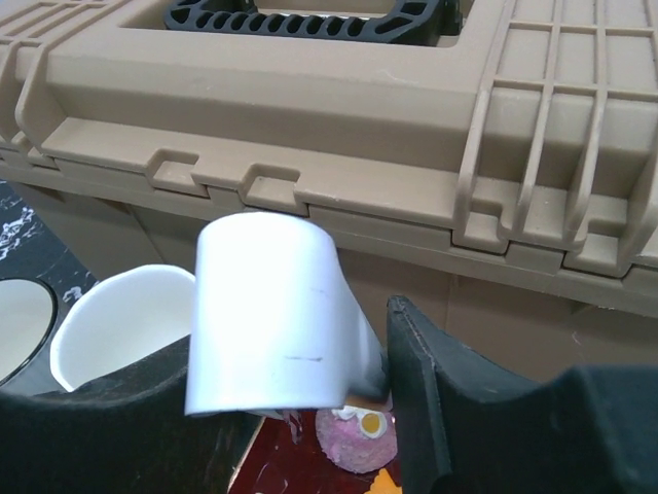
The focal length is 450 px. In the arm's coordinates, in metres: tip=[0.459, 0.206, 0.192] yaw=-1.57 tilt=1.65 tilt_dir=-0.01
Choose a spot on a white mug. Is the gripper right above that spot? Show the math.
White mug: pixel (286, 354)
Going straight down, the gripper lands at: (359, 470)
Error right in the image ≈ 0.001 m
Error up in the image ≈ -0.050 m (measured in the arm's xy plane; from this camera angle, the point appears above the landing spot)
Image right, in the arm's axes = (cos(yaw), sin(yaw)) = (cos(-1.57), sin(-1.57)) = (0.001, -1.000)
Image up, in the arm's axes = (-sin(yaw), cos(yaw)) = (1.000, 0.001)
Move = error right × image right + error up × image up = 0.001 × (0.001, -1.000) + (-0.050) × (1.000, 0.001) = (-0.050, -0.001) m
Goal = tip + move = (0.459, 0.206) + (-0.050, -0.001) = (0.409, 0.205) m
Length of the move = √((-0.050)² + (-0.001)²) = 0.050 m
Lined up (within 0.02 m)? 0.050 ≥ 0.02, so no
